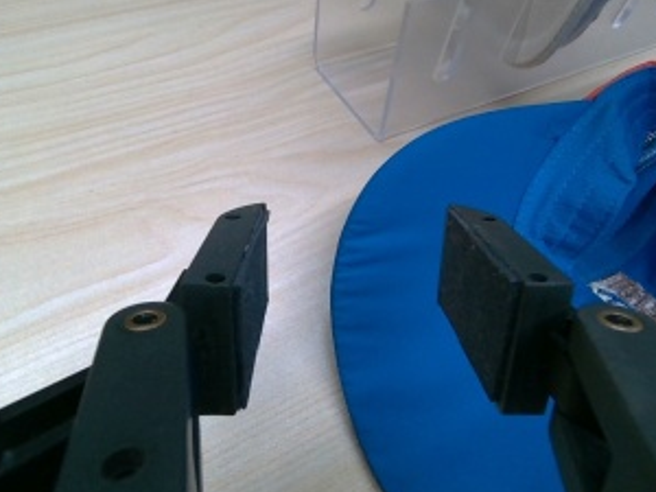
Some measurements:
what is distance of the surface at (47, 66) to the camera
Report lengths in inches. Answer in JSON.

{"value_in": 9.4}

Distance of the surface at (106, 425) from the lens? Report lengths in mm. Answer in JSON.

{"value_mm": 55}

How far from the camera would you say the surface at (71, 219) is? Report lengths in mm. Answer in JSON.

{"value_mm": 188}

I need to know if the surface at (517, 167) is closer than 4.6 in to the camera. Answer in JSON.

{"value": false}

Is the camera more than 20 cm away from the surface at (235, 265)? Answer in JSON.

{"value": false}

